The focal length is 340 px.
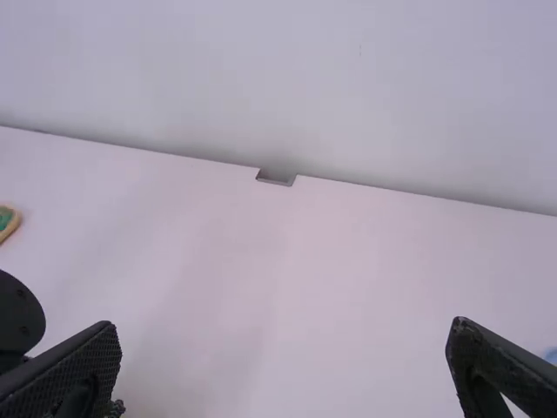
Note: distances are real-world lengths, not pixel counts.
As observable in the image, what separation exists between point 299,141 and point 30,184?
1.597 ft

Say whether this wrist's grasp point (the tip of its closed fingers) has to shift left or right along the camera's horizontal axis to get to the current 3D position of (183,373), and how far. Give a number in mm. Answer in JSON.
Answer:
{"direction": "left", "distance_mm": 105}

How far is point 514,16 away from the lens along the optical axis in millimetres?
346

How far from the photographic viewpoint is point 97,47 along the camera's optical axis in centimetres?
54.5

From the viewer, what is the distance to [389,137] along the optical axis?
492 millimetres

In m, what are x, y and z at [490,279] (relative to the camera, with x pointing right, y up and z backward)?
(0.258, -0.082, -0.414)

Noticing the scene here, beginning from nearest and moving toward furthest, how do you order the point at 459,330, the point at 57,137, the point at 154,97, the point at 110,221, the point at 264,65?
the point at 459,330 → the point at 264,65 → the point at 110,221 → the point at 154,97 → the point at 57,137

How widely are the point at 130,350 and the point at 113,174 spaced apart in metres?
0.34

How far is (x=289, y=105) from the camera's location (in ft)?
1.67

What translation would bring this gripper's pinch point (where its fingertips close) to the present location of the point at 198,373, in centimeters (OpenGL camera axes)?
(-8.8, -13.8, -27.1)

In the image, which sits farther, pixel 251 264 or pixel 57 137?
pixel 57 137

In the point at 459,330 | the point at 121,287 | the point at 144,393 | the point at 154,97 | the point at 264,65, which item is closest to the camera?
the point at 459,330

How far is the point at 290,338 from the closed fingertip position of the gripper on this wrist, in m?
0.31

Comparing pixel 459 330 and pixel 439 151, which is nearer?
pixel 459 330

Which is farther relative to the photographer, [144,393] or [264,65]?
[264,65]

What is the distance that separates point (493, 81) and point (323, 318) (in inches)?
13.44

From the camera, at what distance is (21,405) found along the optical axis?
6.1 cm

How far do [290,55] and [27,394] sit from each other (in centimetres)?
46.3

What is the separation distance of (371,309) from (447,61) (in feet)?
1.00

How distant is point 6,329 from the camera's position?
17.3 cm

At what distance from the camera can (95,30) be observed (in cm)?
52.3

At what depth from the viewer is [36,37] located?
57.1cm

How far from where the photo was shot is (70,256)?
1.601ft

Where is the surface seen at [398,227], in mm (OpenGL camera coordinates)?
(167, -21, -480)

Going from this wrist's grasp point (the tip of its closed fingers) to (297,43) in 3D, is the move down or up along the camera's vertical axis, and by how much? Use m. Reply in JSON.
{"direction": "up", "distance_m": 0.253}

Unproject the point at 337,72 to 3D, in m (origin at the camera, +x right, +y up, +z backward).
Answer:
(0.076, 0.185, -0.449)

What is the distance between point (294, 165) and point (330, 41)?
0.712ft
